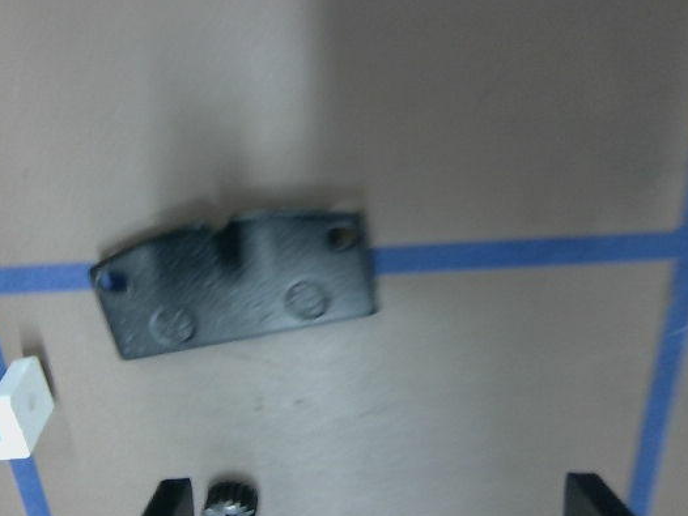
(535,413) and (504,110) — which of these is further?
(535,413)

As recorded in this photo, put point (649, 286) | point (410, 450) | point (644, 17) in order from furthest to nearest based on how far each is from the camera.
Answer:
1. point (410, 450)
2. point (649, 286)
3. point (644, 17)

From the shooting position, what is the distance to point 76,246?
0.23m

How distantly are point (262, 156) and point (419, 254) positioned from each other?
2.66 inches

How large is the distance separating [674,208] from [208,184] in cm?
16.7

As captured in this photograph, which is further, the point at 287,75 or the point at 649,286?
the point at 649,286

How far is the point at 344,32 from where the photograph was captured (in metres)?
0.20

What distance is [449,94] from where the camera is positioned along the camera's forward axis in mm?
209

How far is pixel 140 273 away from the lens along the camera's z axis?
0.21 metres

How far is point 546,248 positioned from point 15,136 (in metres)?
0.20

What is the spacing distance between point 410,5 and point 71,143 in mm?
126

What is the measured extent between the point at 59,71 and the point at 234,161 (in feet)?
0.22

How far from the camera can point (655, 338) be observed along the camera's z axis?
0.776 feet

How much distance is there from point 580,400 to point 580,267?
5.7 centimetres

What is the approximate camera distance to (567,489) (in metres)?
0.14

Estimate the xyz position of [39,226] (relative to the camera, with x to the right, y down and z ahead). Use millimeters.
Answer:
(-114, -12, 224)

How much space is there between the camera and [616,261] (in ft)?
0.74

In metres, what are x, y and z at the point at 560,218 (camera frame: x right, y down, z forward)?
(0.078, -0.014, 0.222)

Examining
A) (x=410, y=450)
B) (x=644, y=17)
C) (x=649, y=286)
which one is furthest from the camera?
(x=410, y=450)

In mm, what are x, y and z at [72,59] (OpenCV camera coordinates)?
(-92, -67, 205)

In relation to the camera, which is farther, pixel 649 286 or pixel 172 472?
pixel 172 472

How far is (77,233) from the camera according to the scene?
0.23 m

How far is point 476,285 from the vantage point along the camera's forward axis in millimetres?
230
